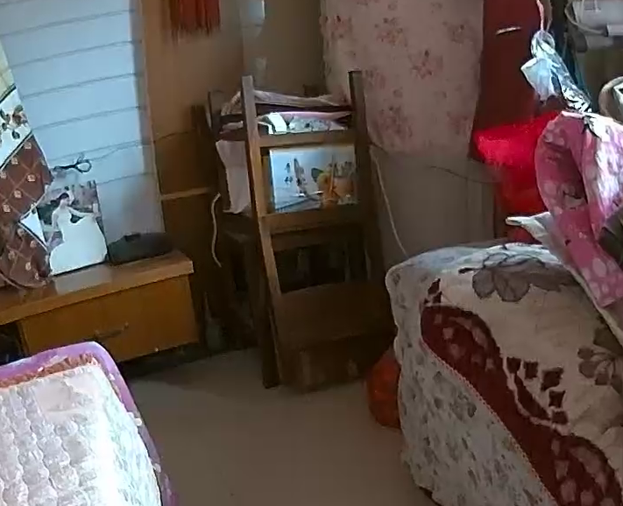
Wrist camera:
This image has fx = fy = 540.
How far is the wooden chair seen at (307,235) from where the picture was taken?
roughly 157.0 cm
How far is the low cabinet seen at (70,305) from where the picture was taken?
roughly 145.4 cm
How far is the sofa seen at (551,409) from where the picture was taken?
roughly 57.9 cm
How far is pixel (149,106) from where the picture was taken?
roughly 177.7 cm
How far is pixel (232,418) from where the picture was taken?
roughly 143.4 cm
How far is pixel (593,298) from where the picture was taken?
roughly 59.8 cm
